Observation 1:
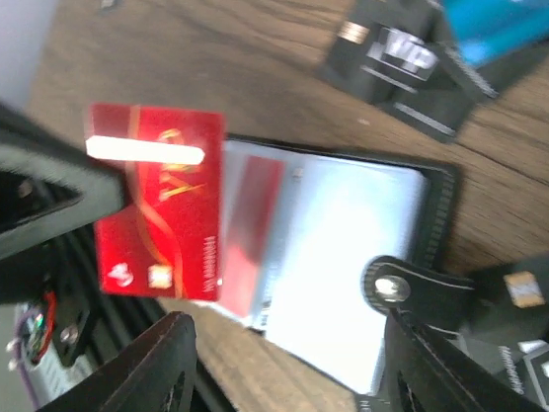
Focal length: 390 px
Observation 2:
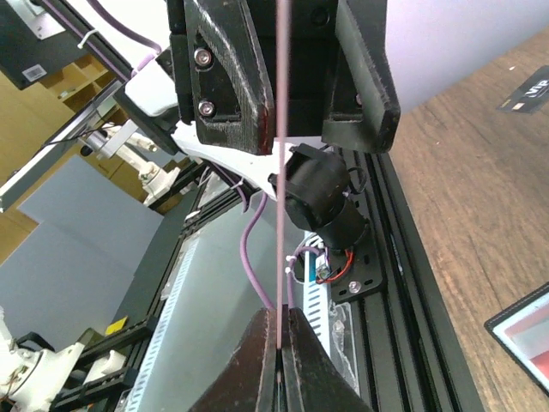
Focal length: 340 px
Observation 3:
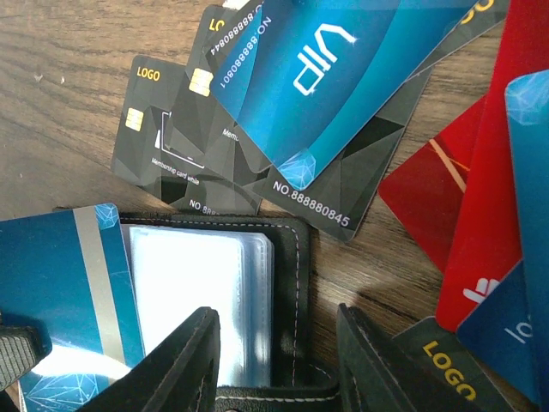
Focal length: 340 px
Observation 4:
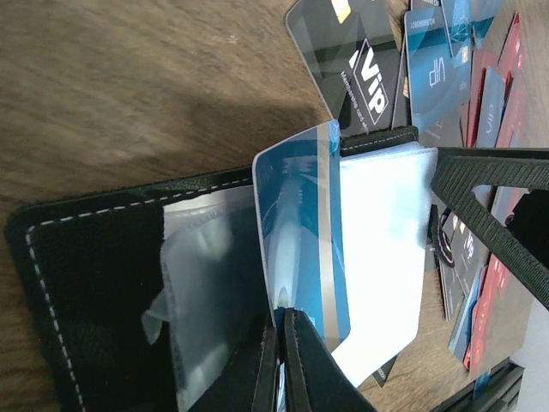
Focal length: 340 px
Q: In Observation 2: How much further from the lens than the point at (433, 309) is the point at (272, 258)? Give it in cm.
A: About 24.6 cm further away.
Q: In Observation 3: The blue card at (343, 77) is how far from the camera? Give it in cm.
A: 9.4 cm or so.
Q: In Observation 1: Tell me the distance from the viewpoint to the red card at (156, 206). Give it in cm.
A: The depth is 15.9 cm.
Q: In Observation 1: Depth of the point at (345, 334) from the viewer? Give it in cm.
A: Roughly 16.9 cm.
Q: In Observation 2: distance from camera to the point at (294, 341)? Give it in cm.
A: Close to 7.3 cm.
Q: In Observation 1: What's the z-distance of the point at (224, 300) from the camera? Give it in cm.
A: Estimated at 22.1 cm.
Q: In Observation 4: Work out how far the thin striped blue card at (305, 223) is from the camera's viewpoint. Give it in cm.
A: It's roughly 9.9 cm from the lens.
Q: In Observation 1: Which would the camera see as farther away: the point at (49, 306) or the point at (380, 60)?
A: Farther: the point at (49, 306)
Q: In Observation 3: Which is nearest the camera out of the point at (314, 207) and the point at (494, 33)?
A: The point at (494, 33) is nearer.
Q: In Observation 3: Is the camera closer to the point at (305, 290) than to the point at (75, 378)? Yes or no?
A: yes
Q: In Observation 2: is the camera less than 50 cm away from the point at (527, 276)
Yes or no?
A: yes
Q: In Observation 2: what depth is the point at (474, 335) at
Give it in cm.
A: Around 28.9 cm.
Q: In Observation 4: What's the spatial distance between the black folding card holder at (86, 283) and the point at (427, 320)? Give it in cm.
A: My estimate is 21.4 cm.
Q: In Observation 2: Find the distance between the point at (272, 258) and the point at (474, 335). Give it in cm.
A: Roughly 33.8 cm in a straight line.
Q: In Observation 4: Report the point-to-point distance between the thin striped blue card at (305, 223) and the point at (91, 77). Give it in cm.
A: Best guess: 6.3 cm.
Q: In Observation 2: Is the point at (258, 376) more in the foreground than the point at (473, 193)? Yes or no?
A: yes
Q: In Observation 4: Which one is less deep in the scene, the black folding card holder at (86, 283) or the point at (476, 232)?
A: That's the black folding card holder at (86, 283).
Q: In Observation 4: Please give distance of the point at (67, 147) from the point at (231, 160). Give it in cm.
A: roughly 3.9 cm
